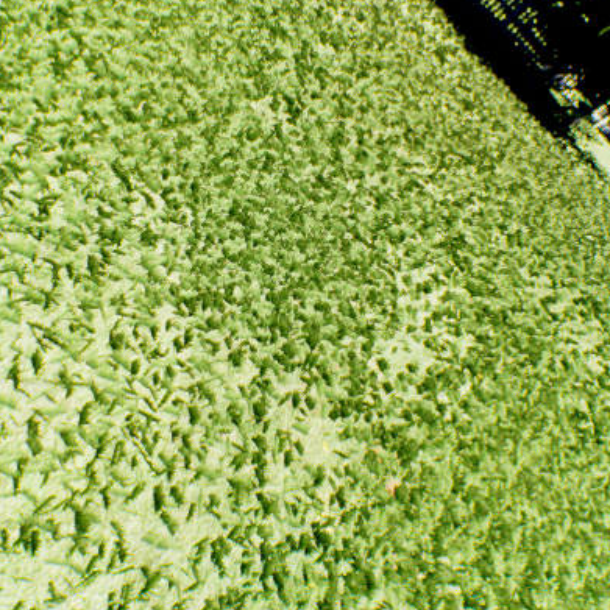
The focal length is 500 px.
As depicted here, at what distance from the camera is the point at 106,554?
2.23 metres

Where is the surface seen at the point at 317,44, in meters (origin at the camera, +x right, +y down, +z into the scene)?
(0.15, -3.18, 5.73)

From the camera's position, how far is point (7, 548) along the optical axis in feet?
6.53

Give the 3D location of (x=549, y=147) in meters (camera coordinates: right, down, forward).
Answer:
(5.02, -3.29, 10.27)

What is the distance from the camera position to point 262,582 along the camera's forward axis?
2.62m

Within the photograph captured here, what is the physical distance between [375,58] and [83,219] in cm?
545

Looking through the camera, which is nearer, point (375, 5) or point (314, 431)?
point (314, 431)

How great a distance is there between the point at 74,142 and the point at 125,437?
5.87 ft

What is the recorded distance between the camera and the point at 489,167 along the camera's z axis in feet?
24.3

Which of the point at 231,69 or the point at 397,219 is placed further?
the point at 397,219

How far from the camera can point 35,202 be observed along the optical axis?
8.59 feet

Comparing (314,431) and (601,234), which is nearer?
(314,431)

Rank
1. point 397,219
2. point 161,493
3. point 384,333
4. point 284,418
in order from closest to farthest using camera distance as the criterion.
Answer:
point 161,493
point 284,418
point 384,333
point 397,219

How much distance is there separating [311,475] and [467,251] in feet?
11.7

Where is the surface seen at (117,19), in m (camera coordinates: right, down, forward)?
(-1.50, -2.29, 3.65)

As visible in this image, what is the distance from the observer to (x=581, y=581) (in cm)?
417

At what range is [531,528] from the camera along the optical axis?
4.10m

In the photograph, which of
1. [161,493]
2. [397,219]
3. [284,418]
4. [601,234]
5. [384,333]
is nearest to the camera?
[161,493]

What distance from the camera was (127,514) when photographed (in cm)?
235

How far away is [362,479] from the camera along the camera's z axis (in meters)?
3.22

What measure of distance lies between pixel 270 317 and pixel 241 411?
66cm

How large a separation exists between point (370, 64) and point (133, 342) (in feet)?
17.8

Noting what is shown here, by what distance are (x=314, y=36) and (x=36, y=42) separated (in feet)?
12.0
